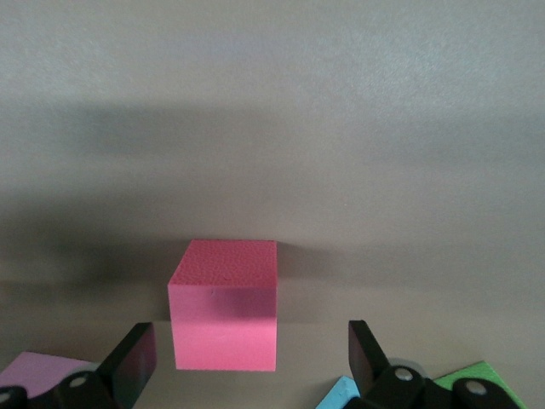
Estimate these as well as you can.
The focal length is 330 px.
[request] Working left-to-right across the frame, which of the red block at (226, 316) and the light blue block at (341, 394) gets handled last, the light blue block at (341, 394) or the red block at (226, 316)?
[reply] The light blue block
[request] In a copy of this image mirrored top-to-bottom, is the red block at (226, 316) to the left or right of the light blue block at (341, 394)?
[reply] Left
